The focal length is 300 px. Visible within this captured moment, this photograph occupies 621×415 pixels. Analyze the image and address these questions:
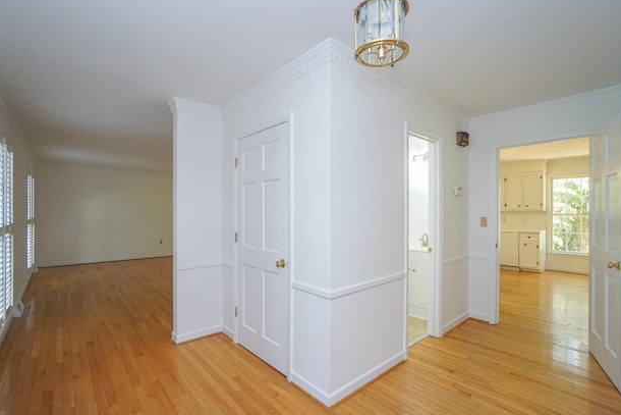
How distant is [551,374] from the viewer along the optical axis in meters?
2.53

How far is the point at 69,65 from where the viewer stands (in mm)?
2418

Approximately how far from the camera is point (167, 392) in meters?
2.28

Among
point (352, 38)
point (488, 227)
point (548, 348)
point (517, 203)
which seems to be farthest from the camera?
point (517, 203)

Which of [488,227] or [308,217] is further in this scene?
[488,227]

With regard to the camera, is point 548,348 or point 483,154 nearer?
point 548,348

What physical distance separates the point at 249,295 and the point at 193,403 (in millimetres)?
987

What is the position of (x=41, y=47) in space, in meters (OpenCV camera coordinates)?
(-1.93, -1.14, 2.14)

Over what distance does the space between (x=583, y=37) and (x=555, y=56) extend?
27cm

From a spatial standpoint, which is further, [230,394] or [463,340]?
[463,340]

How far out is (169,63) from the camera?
7.85ft

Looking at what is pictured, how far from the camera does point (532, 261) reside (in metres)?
6.68

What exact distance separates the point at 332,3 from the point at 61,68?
2321 millimetres

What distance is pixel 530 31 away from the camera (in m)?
1.95

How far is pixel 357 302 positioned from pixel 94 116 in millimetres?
3934

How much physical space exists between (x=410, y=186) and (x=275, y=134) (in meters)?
2.25

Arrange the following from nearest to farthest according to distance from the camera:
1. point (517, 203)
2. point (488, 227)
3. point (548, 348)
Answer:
1. point (548, 348)
2. point (488, 227)
3. point (517, 203)

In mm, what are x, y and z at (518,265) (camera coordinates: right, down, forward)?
(4710, 1317, 6838)

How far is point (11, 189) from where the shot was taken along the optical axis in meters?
3.72

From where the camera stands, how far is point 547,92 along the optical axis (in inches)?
118

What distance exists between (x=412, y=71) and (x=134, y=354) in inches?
143

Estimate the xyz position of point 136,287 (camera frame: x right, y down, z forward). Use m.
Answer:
(-3.18, 1.46, 5.48)

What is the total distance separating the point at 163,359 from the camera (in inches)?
110
